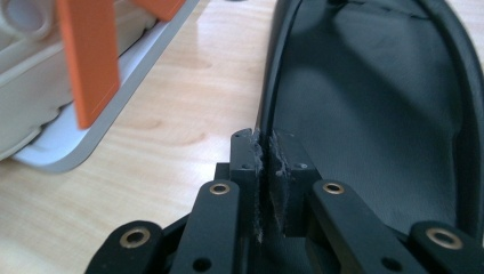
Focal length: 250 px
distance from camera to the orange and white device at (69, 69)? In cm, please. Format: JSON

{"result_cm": 13.9}

